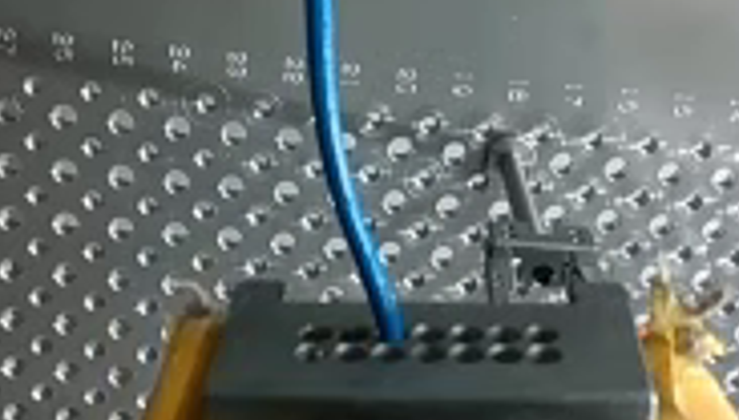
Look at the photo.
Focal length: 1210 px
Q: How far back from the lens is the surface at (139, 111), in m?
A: It's roughly 0.438m from the lens.
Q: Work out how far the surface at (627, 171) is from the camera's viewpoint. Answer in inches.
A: Roughly 17.3in.
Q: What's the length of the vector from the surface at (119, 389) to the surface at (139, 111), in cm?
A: Looks like 11.2cm.
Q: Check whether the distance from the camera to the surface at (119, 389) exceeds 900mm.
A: No
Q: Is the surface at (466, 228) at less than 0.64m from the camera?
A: Yes
